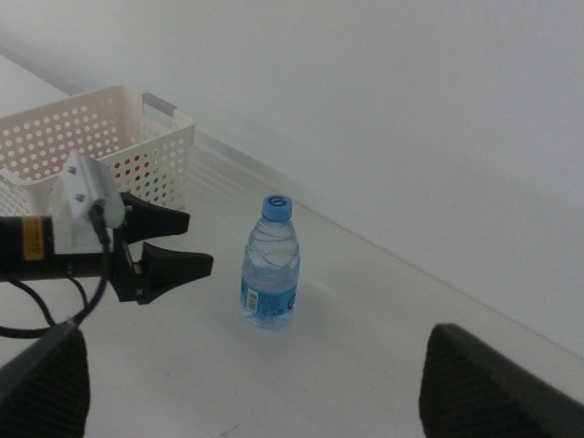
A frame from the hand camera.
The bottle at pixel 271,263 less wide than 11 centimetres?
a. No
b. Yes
b.
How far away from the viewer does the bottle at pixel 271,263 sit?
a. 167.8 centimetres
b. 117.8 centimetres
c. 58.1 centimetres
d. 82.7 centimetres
c.
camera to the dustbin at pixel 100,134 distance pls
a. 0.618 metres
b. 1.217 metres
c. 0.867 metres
c.
